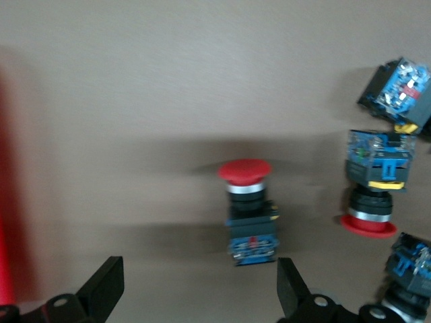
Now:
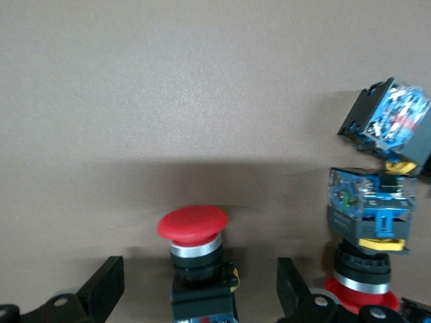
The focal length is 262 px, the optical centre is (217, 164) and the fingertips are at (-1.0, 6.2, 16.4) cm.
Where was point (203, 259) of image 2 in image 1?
[254, 195]
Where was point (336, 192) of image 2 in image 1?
[353, 149]
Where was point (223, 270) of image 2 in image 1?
[265, 206]
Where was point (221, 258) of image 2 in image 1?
[264, 197]
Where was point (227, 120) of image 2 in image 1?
[268, 93]
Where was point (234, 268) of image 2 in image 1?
[273, 205]
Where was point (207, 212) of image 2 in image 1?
[255, 161]
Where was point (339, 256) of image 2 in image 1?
[353, 196]
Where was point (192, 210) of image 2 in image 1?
[243, 161]
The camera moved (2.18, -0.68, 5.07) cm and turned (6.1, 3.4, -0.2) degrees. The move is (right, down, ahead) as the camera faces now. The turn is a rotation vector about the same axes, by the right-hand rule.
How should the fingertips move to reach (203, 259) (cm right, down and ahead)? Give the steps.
Match in image 1: (254, 195)
Lens distortion: small
Without the rotation = (254, 195) rotated by (-6.1, -3.4, 0.2) degrees = (239, 224)
Disparity in x = 239 − 203 = 36 px
Pixels from centre = 239 − 217 = 22 px
Depth = (focal length × move right − pixels from centre × move ahead) ÷ disparity = (262 × 2.18 − 22 × 5.07) ÷ 36 = (571.16 − 111.54) ÷ 36 = 459.62 ÷ 36 = 12.8 cm
Right of the camera = (x − centre x) × depth ÷ focal length = (203 − 217) × 12.8 ÷ 262 = -0.7 cm
Down from the camera = (y − centre y) × depth ÷ focal length = (259 − 164) × 12.8 ÷ 262 = 4.6 cm
Offset = (right, down, depth) − fingertips = (-0.7, 4.6, 12.8) − (-1.0, 6.2, 16.4) = (0.3, -1.6, -3.6) cm
Between the fingers? no
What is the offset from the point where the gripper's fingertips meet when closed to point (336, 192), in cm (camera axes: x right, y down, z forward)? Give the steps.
Match in image 1: (353, 149)
Lens distortion: small
Without the rotation = (353, 149) rotated by (-6.1, -3.4, 0.2) degrees = (334, 177)
Disparity in y = 177 − 192 = -15 px
Pixels from centre = 177 − 164 = 13 px
Depth = (focal length × move down − pixels from centre × move ahead) ÷ disparity = (262 × (-0.68) − 13 × 5.07) ÷ (-15) = (-178.16 − 65.91) ÷ (-15) = -244.07 ÷ (-15) = 16.3 cm
Right of the camera = (x − centre x) × depth ÷ focal length = (336 − 217) × 16.3 ÷ 262 = 7.4 cm
Down from the camera = (y − centre y) × depth ÷ focal length = (192 − 164) × 16.3 ÷ 262 = 1.7 cm
Offset = (right, down, depth) − fingertips = (7.4, 1.7, 16.3) − (-1.0, 6.2, 16.4) = (8.4, -4.5, -0.1) cm
Between the fingers? no
